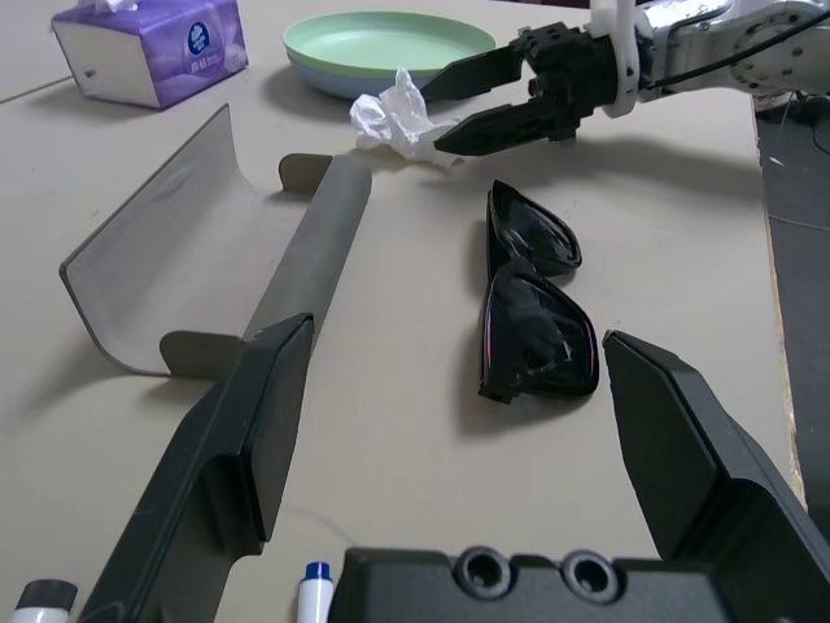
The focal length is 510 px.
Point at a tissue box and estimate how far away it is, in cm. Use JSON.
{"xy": [151, 55], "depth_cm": 39.4}
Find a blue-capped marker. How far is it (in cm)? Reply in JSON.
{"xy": [315, 593], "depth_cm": 15.4}
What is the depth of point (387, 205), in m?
0.32
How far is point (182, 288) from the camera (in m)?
0.26
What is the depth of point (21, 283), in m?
0.27
